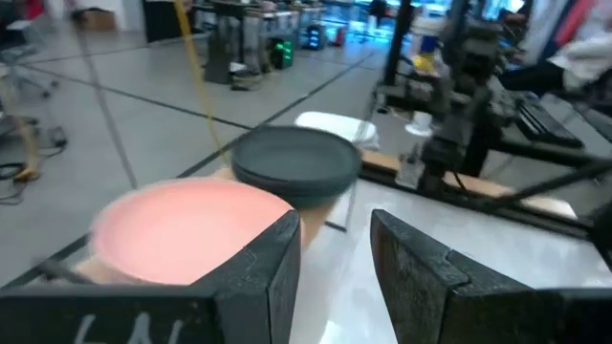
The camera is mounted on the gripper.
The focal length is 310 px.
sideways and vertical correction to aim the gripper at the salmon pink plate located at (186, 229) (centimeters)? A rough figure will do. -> left: 16, down: 13
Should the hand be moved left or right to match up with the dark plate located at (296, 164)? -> left
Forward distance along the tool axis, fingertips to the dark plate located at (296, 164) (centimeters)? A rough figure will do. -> 36
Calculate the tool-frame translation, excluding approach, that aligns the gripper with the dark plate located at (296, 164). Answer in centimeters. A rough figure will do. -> left: 3, down: 9
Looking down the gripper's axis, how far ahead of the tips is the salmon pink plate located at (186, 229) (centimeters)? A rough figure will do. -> 23
